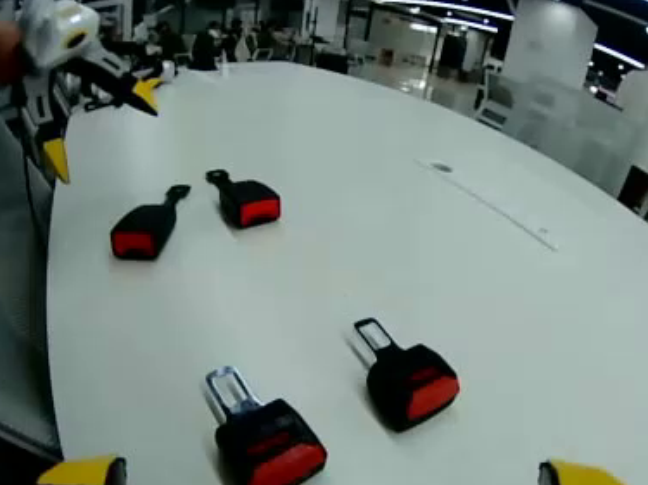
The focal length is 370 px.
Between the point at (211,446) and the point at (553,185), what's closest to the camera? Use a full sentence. Looking at the point at (211,446) and the point at (553,185), the camera sits closer to the point at (211,446).
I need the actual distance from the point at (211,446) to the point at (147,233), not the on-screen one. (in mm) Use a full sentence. The distance separating the point at (211,446) and the point at (147,233) is roughly 201 mm.
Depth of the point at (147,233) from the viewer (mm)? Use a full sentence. Along the camera's viewing axis, the point at (147,233) is 307 mm out.
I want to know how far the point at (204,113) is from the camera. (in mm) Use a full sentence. The estimated depth of the point at (204,113) from the camera is 741 mm.
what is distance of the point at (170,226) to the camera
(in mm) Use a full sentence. From where the picture was taken, the point at (170,226) is about 344 mm away.
